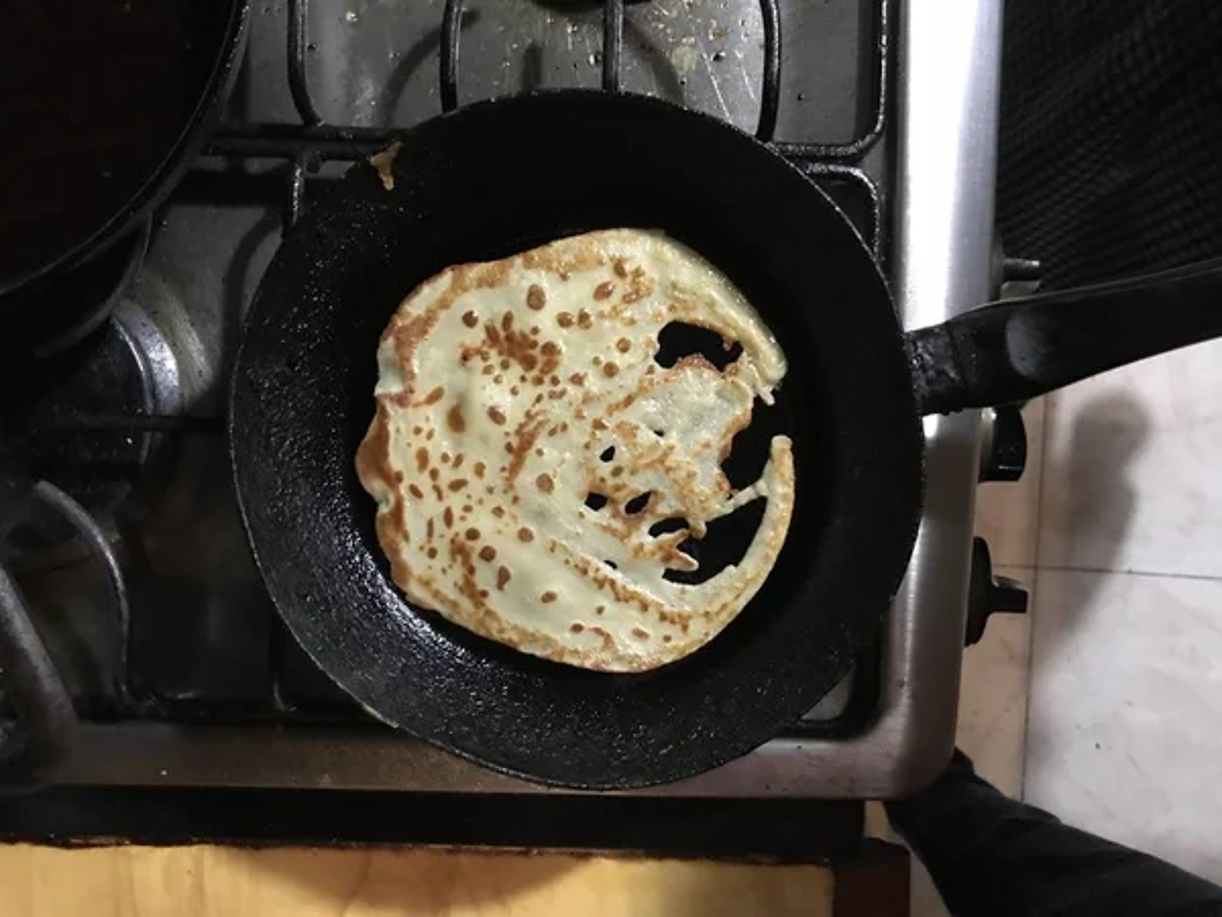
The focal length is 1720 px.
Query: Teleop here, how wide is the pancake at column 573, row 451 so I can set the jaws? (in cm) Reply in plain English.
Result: The real-world width of the pancake at column 573, row 451 is close to 17.2 cm.
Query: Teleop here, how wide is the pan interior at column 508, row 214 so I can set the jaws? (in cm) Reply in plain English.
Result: The breadth of the pan interior at column 508, row 214 is about 27.8 cm.
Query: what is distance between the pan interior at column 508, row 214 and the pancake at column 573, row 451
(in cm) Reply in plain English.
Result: The real-world distance between the pan interior at column 508, row 214 and the pancake at column 573, row 451 is approximately 10.0 cm.
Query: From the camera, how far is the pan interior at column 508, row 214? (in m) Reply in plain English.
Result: Measured from the camera, the pan interior at column 508, row 214 is 0.699 m away.
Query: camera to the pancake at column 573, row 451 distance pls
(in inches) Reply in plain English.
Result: From where the picture was taken, the pancake at column 573, row 451 is about 27.4 in away.
